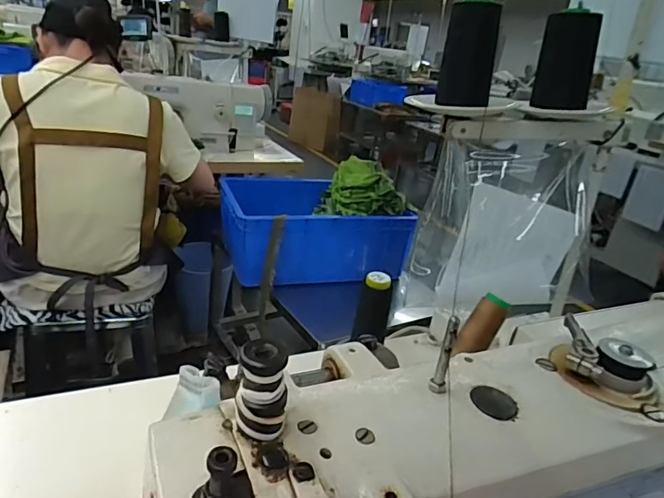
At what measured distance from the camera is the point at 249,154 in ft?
6.17

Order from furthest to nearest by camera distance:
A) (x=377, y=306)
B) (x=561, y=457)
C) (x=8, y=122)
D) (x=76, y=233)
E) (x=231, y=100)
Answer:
(x=231, y=100) > (x=76, y=233) > (x=8, y=122) > (x=377, y=306) > (x=561, y=457)

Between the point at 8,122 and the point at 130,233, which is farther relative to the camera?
the point at 130,233

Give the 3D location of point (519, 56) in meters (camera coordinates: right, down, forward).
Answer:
(0.237, -0.245, 0.622)

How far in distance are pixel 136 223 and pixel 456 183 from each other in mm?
775

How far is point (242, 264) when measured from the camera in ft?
4.65

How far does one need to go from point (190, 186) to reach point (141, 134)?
23.0cm

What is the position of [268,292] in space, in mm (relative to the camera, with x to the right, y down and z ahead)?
(-185, 125, 1394)

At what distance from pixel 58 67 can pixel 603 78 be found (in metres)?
1.00

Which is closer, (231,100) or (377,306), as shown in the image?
(377,306)

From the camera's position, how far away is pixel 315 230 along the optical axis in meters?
1.43

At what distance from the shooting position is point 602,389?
0.25 meters

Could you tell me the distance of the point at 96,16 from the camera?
3.455ft

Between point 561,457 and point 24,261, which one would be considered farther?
point 24,261

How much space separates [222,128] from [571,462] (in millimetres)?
1723

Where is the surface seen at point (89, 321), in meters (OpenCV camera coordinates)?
(-0.555, 0.167, 1.094)

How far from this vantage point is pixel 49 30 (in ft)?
3.59

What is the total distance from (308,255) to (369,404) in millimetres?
1230

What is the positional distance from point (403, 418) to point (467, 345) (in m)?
0.38

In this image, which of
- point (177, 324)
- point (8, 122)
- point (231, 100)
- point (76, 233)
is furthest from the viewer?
point (177, 324)

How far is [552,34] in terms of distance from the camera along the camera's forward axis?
22.47 inches

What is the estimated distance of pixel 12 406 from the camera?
0.47m

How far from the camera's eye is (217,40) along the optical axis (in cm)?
209.0
